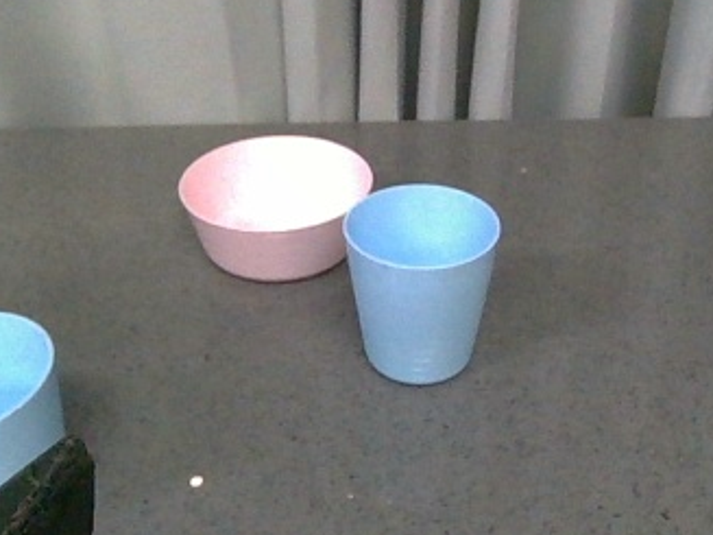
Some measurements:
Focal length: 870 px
The z-distance from the camera to the spot at x=184, y=339 is 19.1in.
From the lens, the spot at x=212, y=333 is about 19.2in away.
The actual distance between the spot at x=238, y=112 and the spot at x=212, y=333 is close to 11.1in.
The depth at the spot at x=110, y=20 is 26.7in.
The spot at x=238, y=112 is more remote from the camera than the spot at x=35, y=400 by 14.6in.
The distance from the camera to the spot at x=557, y=509 is 14.9in.
